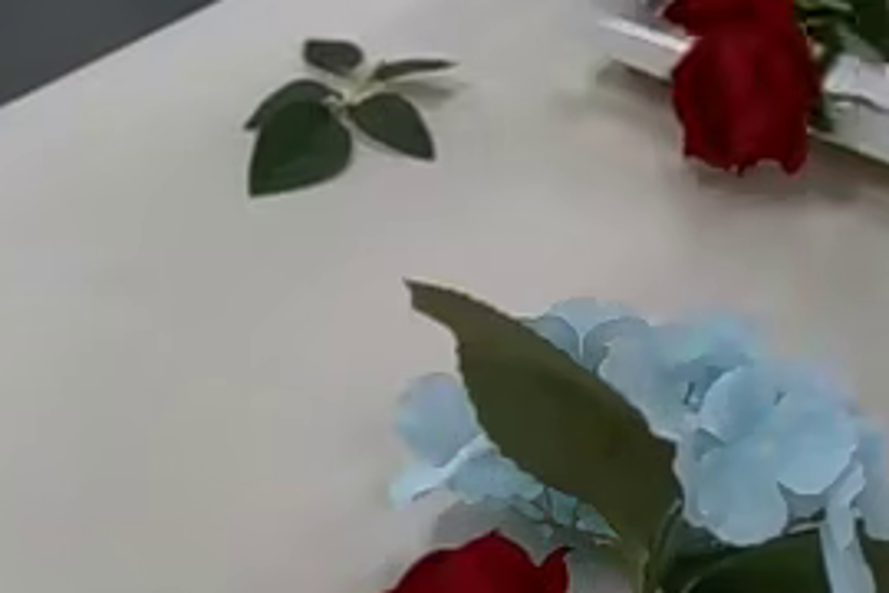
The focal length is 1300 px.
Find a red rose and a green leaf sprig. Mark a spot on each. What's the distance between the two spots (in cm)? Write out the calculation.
Red rose: pixel (742, 97), depth ≈ 64.9 cm
Green leaf sprig: pixel (301, 133), depth ≈ 65.0 cm
Offset across the image ≈ 22.3 cm
Depth offset = 65.0 - 64.9 = 0.1 cm
Total distance = sqrt(offset across the image^2 + depth offset^2) = sqrt(22.3^2 + 0.1^2) = 22.3 cm
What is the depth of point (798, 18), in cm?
78.4
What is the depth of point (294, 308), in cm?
55.9
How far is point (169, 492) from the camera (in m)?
0.471
